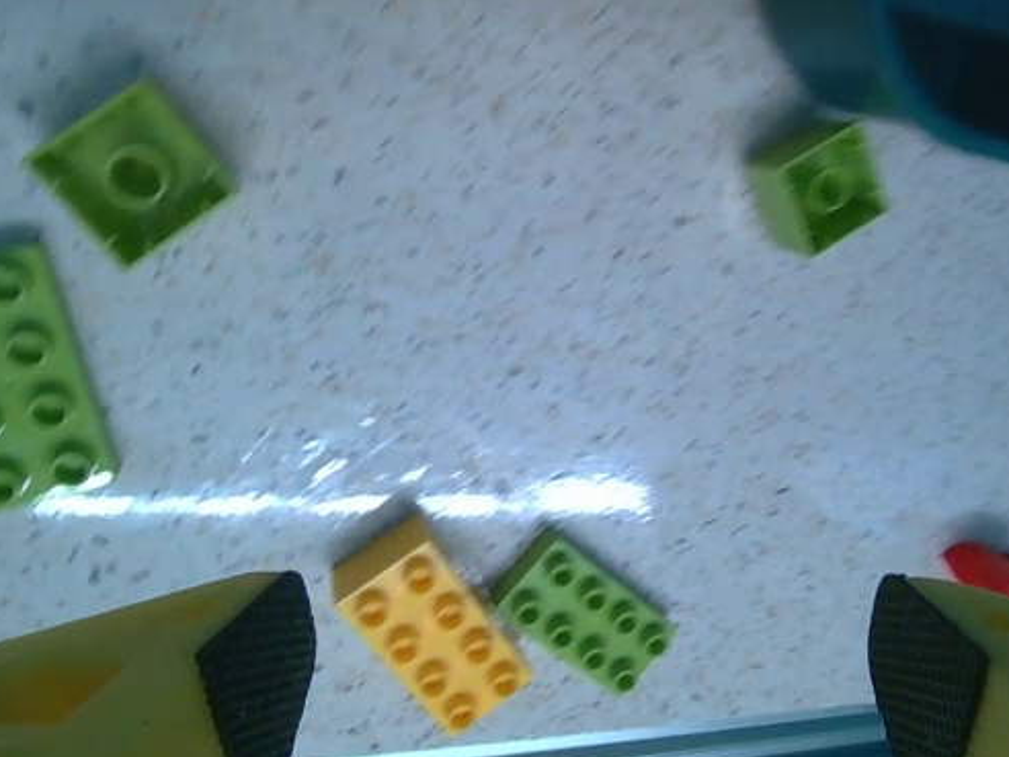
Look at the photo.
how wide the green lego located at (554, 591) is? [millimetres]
Around 31mm.
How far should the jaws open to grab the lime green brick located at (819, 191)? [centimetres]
Around 3.7cm.
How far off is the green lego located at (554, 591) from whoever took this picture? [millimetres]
Around 259mm.
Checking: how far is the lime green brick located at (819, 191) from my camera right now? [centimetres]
Around 24.7cm.
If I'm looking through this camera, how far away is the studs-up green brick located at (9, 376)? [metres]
Around 0.191m.
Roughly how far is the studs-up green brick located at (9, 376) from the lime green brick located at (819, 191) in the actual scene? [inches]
Around 8.9in.
